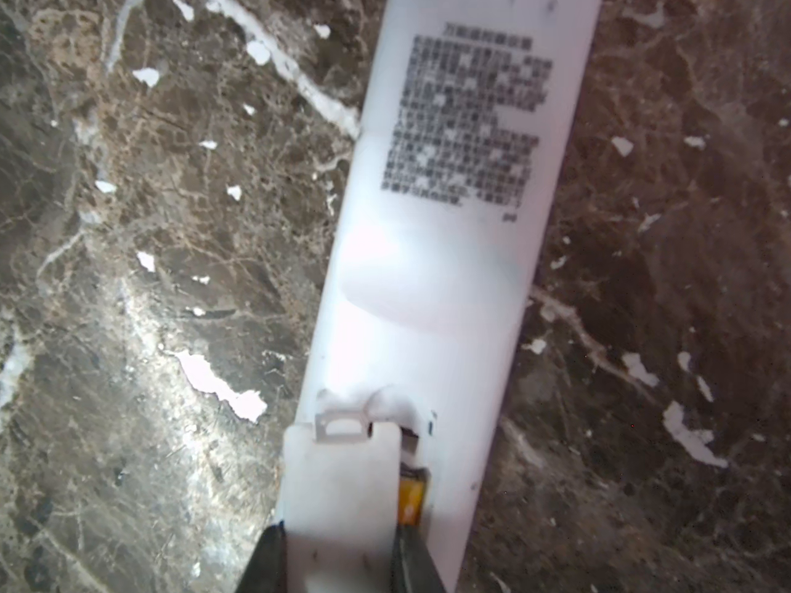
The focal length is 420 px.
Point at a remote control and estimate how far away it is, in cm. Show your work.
Position in the image: (464, 186)
Endpoints: (323, 290), (517, 335)
Size in the image = sqrt((517 - 323)**2 + (335 - 290)**2) = 199 px
Actual size ~ 4.7 cm
Distance from the camera = focal length * actual size / size in the image = 420 * 4.7 / 199 = 9.9 cm
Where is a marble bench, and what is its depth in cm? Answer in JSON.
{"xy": [5, 250], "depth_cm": 13.2}
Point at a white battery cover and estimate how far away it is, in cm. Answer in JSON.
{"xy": [337, 472], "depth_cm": 8.7}
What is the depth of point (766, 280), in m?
0.12
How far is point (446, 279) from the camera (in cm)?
9.7
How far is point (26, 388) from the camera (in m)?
0.13
